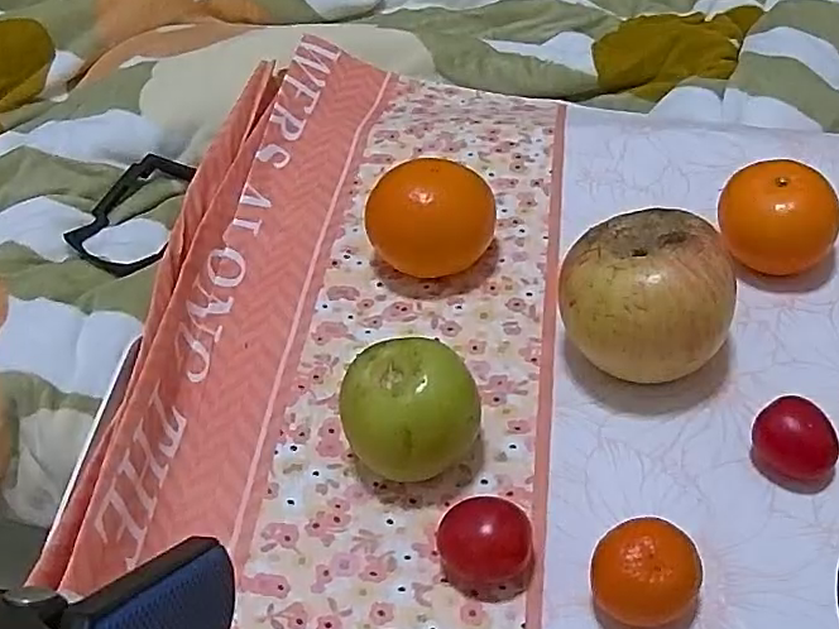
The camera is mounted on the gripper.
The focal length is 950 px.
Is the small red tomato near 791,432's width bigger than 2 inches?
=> No.
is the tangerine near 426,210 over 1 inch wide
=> Yes.
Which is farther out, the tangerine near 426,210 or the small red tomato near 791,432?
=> The tangerine.
